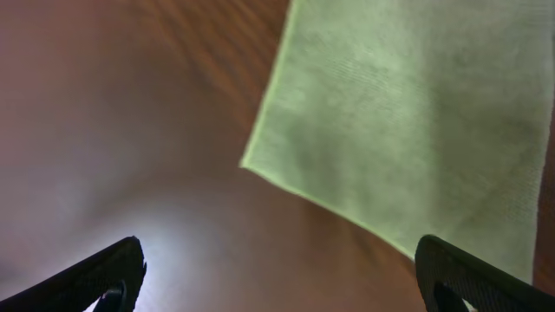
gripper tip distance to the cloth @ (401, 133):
161 mm
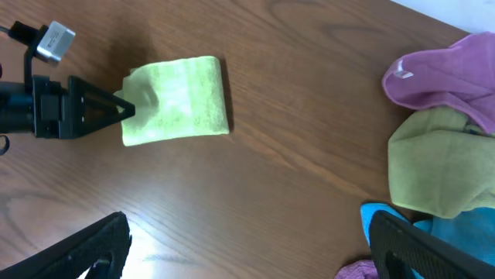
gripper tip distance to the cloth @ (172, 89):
306 mm
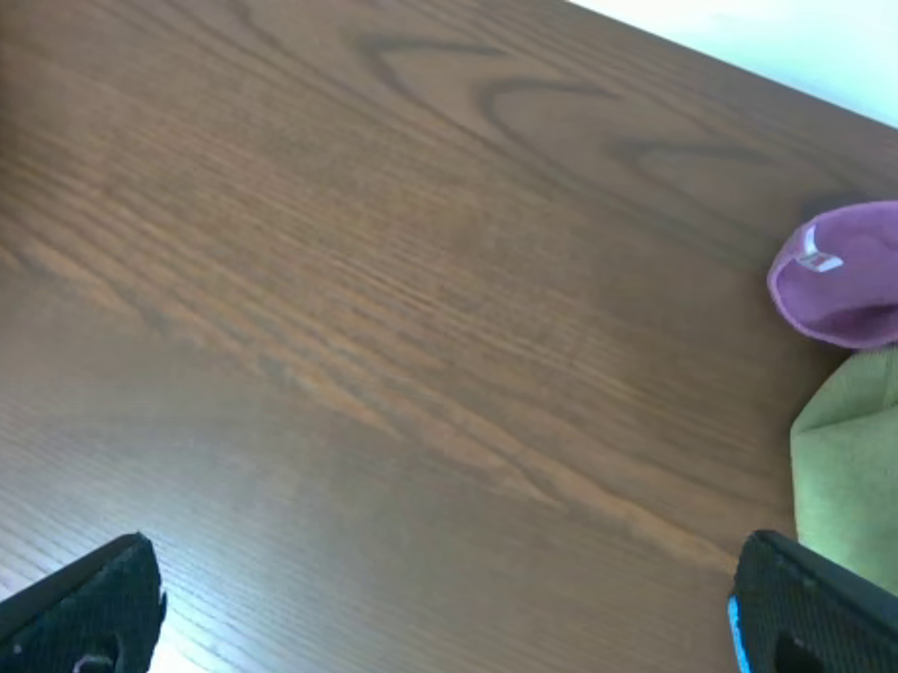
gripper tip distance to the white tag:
407 mm
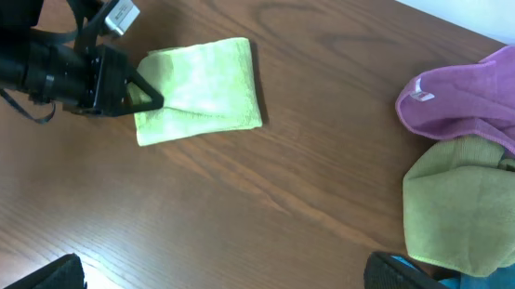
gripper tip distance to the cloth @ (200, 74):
330 mm
